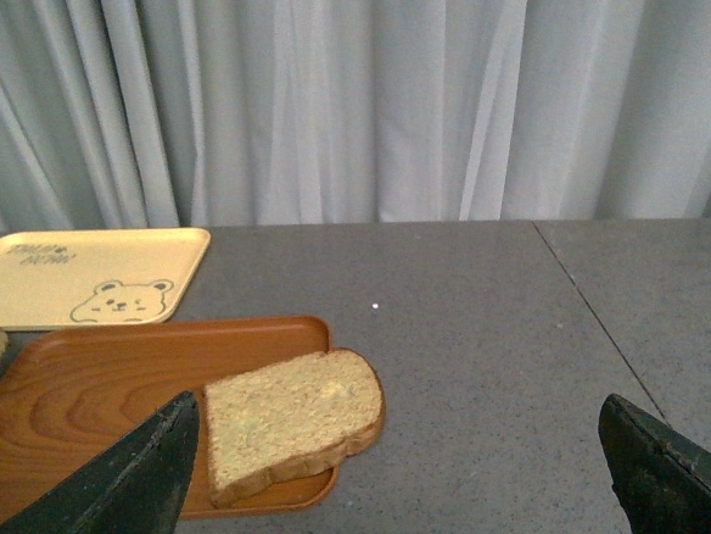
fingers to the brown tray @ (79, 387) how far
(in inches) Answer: 17.4
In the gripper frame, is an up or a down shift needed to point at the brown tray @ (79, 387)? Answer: down
